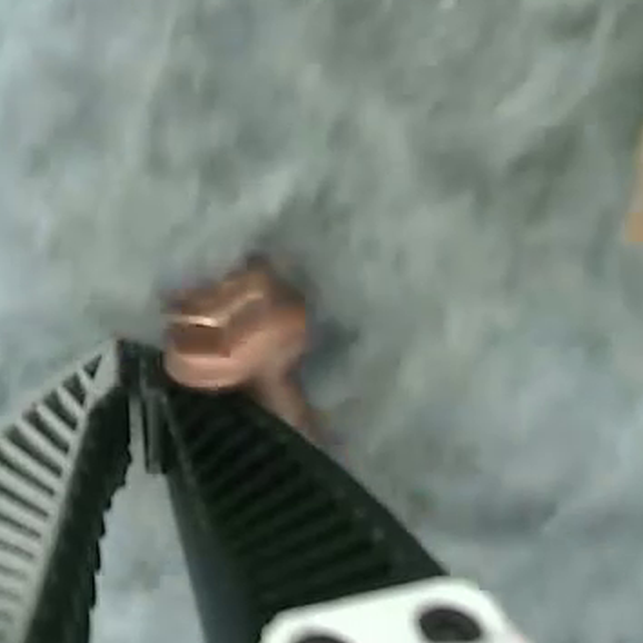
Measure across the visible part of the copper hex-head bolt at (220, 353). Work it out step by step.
True size ≈ 1.9 cm
Edge pixels: (165, 357), (304, 347)
Size in the image = √((304 − 165)² + (357 − 347)²) = 139 px
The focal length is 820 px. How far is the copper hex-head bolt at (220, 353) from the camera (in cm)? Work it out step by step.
Depth = focal length × true size / size in the image = 820 × 1.9 / 139 = 11.2 cm
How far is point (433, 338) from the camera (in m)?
0.121
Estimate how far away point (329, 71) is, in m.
0.104
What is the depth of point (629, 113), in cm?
10.7
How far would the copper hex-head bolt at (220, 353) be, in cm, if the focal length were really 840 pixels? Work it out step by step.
Depth = focal length × true size / size in the image = 840 × 1.9 / 139 = 11.5 cm
